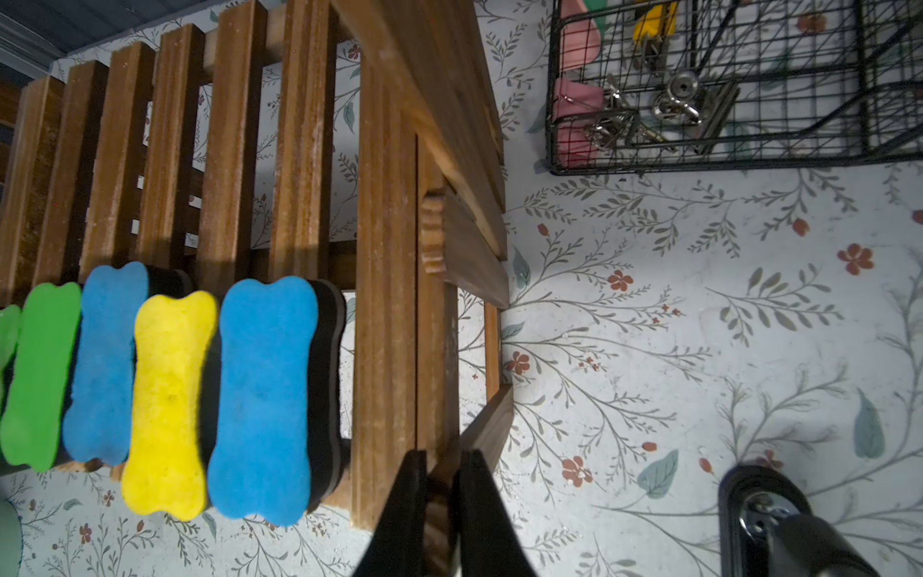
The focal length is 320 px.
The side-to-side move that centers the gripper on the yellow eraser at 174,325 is 11 centimetres left.
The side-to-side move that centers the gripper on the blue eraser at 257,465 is 6 centimetres left.
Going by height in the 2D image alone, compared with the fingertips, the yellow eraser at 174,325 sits higher.
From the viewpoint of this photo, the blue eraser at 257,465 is 11 centimetres away.
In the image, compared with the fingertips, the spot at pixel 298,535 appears lower.
